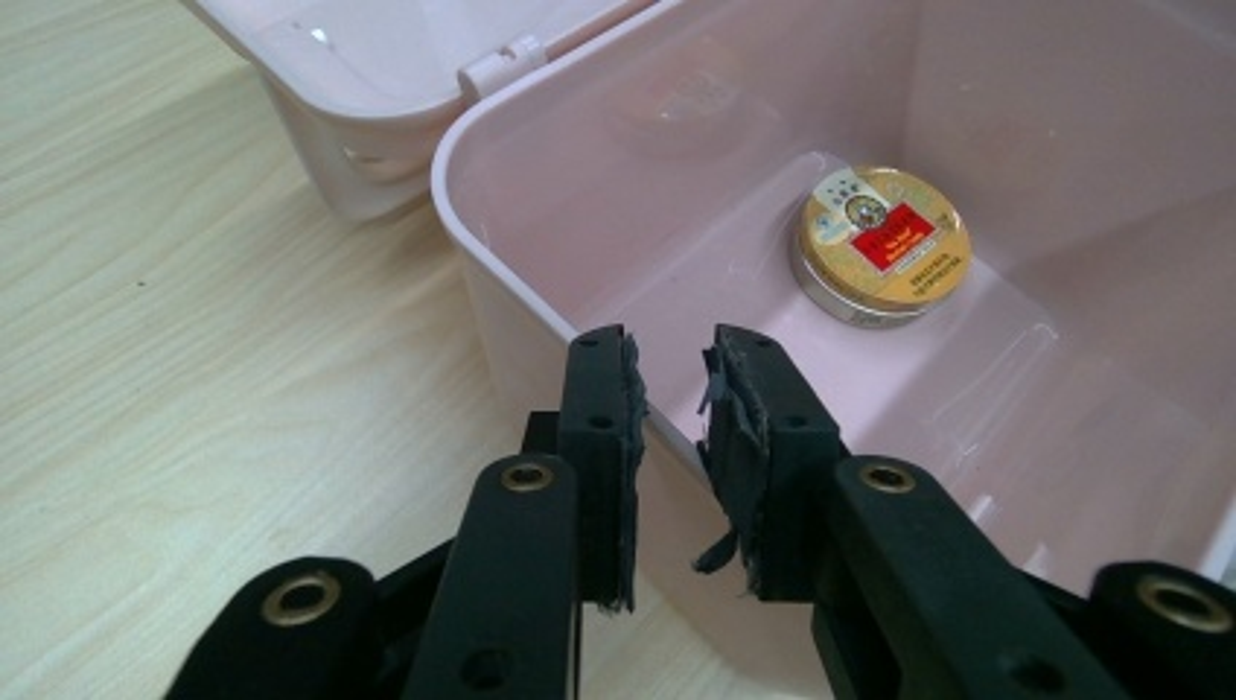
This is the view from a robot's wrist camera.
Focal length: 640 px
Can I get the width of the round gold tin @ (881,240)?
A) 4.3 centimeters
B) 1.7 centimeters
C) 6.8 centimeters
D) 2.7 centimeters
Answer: C)
